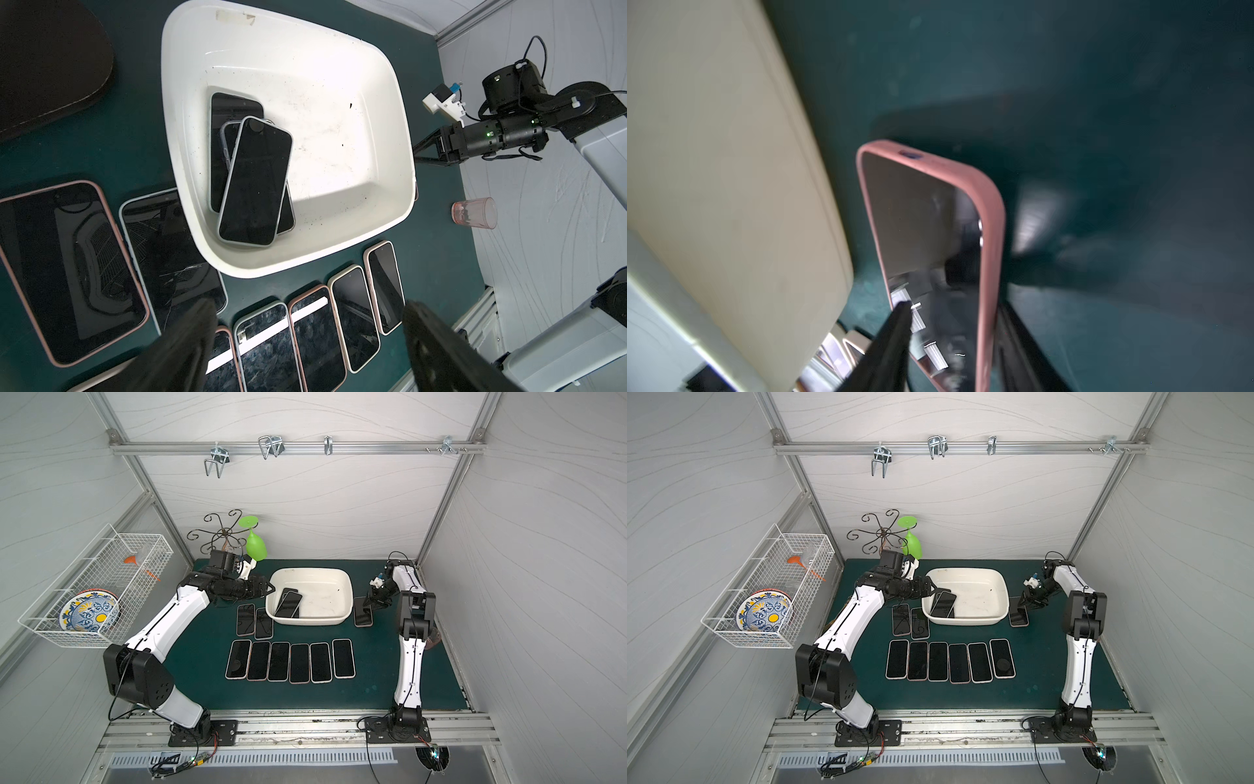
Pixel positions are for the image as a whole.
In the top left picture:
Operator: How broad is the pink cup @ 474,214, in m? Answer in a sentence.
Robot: To grasp the pink cup @ 474,214, the gripper must open about 0.064 m.
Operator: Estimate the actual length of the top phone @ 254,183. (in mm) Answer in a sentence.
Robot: Measured end to end, the top phone @ 254,183 is approximately 141 mm.
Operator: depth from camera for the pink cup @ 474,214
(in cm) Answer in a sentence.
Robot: Looking through the camera, the pink cup @ 474,214 is about 53.4 cm away.
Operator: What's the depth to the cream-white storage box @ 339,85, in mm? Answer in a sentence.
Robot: From where the picture was taken, the cream-white storage box @ 339,85 is about 403 mm away.
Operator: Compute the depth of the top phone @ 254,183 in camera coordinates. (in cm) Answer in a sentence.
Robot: The distance between the lens and the top phone @ 254,183 is 26.4 cm.
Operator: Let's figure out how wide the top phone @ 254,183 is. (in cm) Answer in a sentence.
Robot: The breadth of the top phone @ 254,183 is about 7.0 cm.
